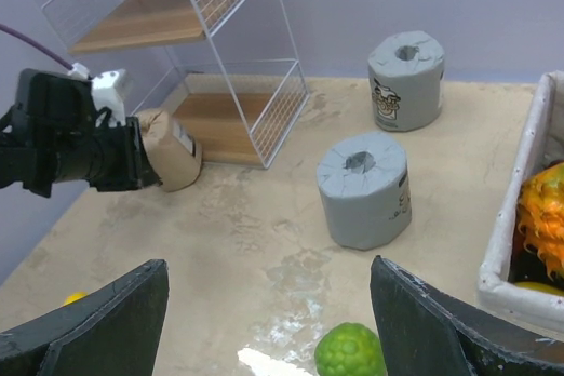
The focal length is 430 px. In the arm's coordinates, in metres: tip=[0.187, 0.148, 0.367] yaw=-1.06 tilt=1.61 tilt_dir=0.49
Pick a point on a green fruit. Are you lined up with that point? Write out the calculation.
Green fruit: at (350, 363)
Spot straight below the gripper: below the image
Offset right in the image ≈ -0.014 m
Offset up in the image ≈ 0.085 m
Image right, in the arm's axes = (cos(yaw), sin(yaw)) = (cos(-1.06), sin(-1.06)) = (0.489, -0.872)
Image up, in the arm's axes = (-sin(yaw), cos(yaw)) = (0.872, 0.489)
Move = offset right × image right + offset up × image up = -0.014 × (0.489, -0.872) + 0.085 × (0.872, 0.489) = (0.067, 0.054) m
Target = tip + move = (0.187, 0.148) + (0.067, 0.054) = (0.254, 0.202) m
Distance to move = √(0.067² + 0.054²) = 0.086 m
Lined up (within 0.02 m)? 0.086 ≥ 0.02, so no
